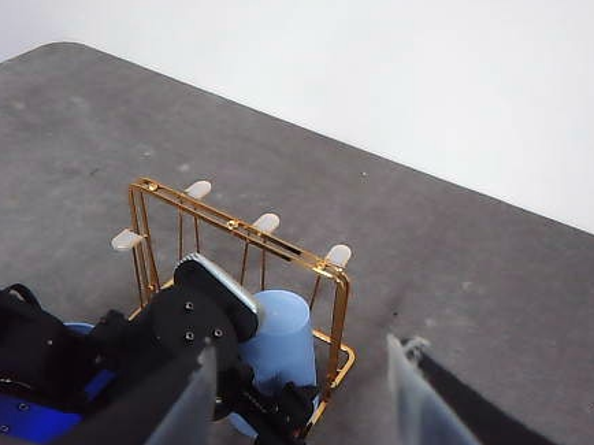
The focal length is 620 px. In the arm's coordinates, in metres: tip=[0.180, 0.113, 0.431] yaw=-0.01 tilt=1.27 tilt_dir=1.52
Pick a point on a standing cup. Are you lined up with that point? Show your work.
Standing cup: at (279, 345)
Spot straight below the gripper: below the picture
Error right in the picture ≈ 0.007 m
Error up in the picture ≈ 0.237 m
Picture right, in the arm's axes = (cos(yaw), sin(yaw)) = (cos(-0.01), sin(-0.01)) = (1.000, -0.010)
Picture up, in the arm's axes = (-sin(yaw), cos(yaw)) = (0.010, 1.000)
Move = error right * picture right + error up * picture up = 0.007 * (1.000, -0.010) + 0.237 * (0.010, 1.000) = (0.009, 0.237) m
Target = tip + move = (0.180, 0.113) + (0.009, 0.237) = (0.189, 0.350) m
Distance to move = sqrt(0.009^2 + 0.237^2) = 0.237 m
Lined up (within 0.02 m)? 0.237 >= 0.02, so no
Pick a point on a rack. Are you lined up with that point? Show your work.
Rack: at (236, 221)
Spot straight below the gripper: below the picture
Error right in the picture ≈ -0.038 m
Error up in the picture ≈ 0.329 m
Picture right, in the arm's axes = (cos(yaw), sin(yaw)) = (cos(-0.01), sin(-0.01)) = (1.000, -0.010)
Picture up, in the arm's axes = (-sin(yaw), cos(yaw)) = (0.010, 1.000)
Move = error right * picture right + error up * picture up = -0.038 * (1.000, -0.010) + 0.329 * (0.010, 1.000) = (-0.035, 0.329) m
Target = tip + move = (0.180, 0.113) + (-0.035, 0.329) = (0.145, 0.442) m
Distance to move = sqrt((-0.035)^2 + 0.329^2) = 0.331 m
Lined up (within 0.02 m)? 0.331 >= 0.02, so no
